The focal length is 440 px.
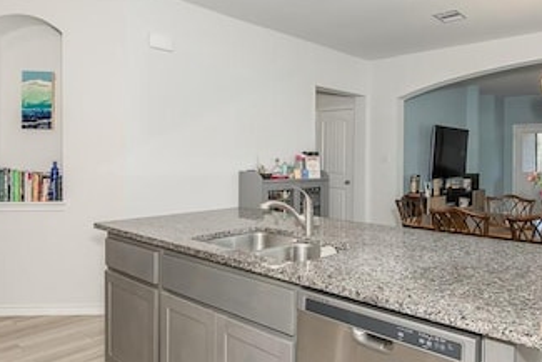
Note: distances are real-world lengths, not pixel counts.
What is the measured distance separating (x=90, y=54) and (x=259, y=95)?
158 cm

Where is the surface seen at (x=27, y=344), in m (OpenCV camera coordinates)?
(-1.60, 1.08, 3.26)

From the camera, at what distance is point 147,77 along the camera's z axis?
369cm

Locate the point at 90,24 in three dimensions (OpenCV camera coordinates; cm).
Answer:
(-138, -124, 360)

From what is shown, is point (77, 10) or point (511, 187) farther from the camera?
point (511, 187)

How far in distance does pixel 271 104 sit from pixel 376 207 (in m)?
2.16

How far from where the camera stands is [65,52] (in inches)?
142

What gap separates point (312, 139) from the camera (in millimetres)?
5081

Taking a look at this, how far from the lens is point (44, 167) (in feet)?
13.4

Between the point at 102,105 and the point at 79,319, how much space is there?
1658mm

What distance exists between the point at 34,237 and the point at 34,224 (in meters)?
0.10

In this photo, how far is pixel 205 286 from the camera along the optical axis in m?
1.97

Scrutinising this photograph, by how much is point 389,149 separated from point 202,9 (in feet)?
9.64

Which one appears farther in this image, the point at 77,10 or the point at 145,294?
the point at 77,10

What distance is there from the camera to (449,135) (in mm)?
6878

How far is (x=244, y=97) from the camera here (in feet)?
14.4

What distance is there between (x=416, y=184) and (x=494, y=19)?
280 centimetres

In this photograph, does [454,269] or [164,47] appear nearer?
[454,269]

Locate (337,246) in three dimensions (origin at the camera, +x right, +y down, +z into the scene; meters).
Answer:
(0.33, 0.30, 2.08)

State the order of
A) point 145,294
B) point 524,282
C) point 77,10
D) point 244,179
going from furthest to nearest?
1. point 244,179
2. point 77,10
3. point 145,294
4. point 524,282

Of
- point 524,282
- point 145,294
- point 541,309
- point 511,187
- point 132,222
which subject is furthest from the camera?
point 511,187

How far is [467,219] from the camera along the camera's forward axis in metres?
3.44

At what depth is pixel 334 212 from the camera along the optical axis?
6.06 meters
